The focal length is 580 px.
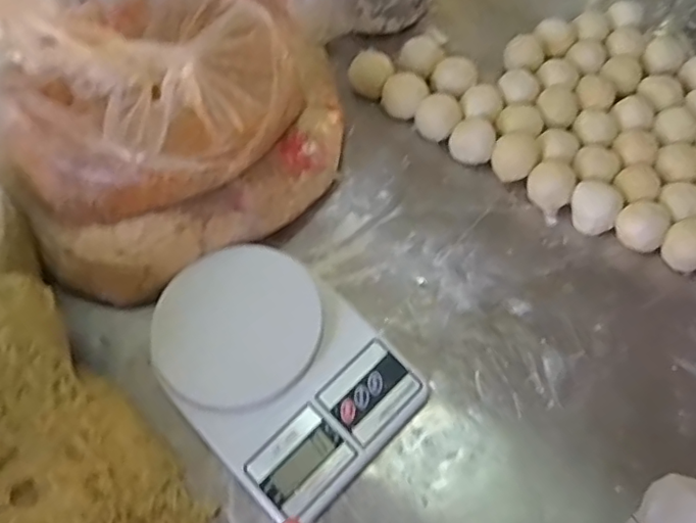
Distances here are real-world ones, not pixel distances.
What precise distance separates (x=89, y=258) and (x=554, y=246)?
0.404m

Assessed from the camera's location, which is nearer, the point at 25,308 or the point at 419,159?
the point at 25,308

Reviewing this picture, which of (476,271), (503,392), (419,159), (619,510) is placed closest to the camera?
(619,510)

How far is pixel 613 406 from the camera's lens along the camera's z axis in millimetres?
459

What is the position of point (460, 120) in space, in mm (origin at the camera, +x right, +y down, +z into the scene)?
(112, -140, 573)

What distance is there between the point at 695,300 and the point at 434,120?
0.944ft

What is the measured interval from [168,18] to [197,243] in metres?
0.191

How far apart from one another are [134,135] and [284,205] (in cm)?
14.4

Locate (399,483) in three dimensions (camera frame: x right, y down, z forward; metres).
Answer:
(0.040, 0.170, 0.444)

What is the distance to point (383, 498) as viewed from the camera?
0.439 metres

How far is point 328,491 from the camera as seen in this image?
43.2 centimetres

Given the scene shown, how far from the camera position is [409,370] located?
1.530ft

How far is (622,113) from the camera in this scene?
554 millimetres

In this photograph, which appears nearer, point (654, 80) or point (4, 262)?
point (4, 262)

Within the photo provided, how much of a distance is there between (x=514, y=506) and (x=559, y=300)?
0.179 m

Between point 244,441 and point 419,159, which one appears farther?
point 419,159

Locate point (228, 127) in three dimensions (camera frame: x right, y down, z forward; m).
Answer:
(-0.087, -0.098, 0.433)

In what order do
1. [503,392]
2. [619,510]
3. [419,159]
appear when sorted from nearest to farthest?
[619,510] < [503,392] < [419,159]

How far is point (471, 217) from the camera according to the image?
1.807ft

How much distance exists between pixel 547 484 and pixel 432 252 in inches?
8.41

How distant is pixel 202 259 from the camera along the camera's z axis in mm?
500

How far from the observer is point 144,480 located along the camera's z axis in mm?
428

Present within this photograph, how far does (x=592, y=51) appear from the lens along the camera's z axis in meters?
0.589
